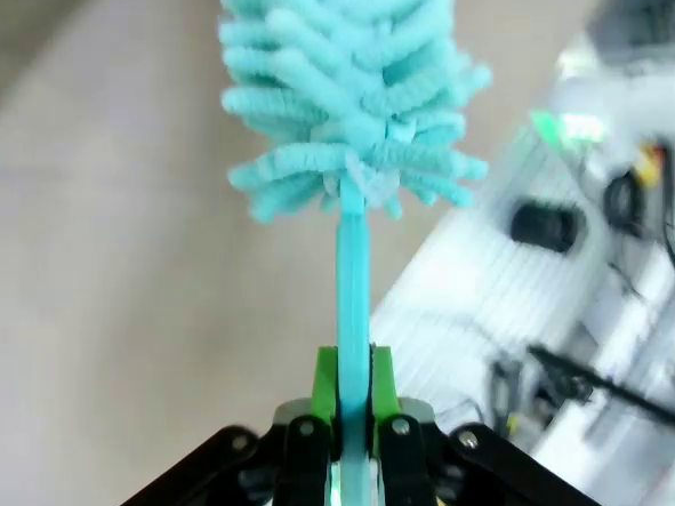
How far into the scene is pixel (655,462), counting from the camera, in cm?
61.8 cm.
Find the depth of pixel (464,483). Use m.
The camera is 0.088 m from pixel (464,483).
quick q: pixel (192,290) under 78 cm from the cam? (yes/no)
Yes
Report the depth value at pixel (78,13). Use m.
Close to 0.251 m.
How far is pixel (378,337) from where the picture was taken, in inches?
Around 22.8 in.
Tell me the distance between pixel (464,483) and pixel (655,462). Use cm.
About 92.9 cm, straight-line.
